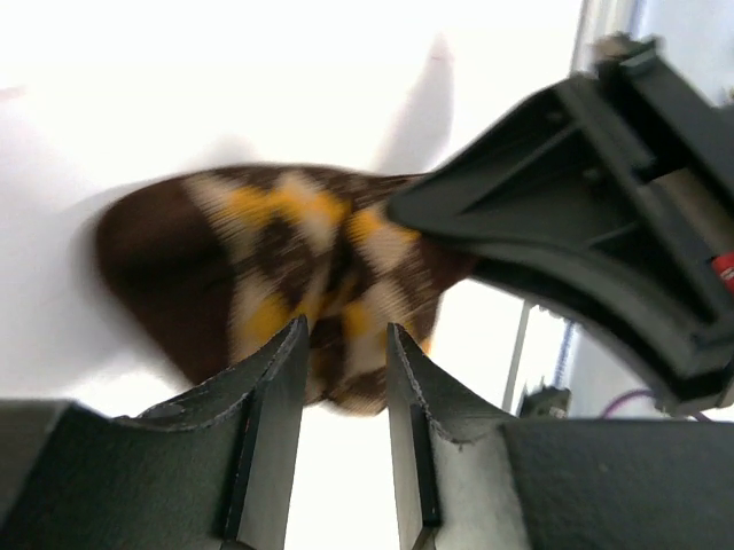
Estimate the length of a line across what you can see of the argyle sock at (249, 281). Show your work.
Physical size: about 11.4 cm
Edge pixels: (97, 268), (440, 299)
Apparent size = sqrt((440 - 97)^2 + (299 - 268)^2) = 344 px
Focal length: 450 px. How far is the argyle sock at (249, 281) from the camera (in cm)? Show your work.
Distance = focal length * physical size / apparent size = 450 * 11.4 / 344 = 14.9 cm
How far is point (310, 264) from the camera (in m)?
0.156
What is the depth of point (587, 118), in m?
0.144
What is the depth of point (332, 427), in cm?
21.4
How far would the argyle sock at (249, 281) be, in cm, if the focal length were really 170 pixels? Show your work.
Distance = focal length * physical size / apparent size = 170 * 11.4 / 344 = 5.6 cm
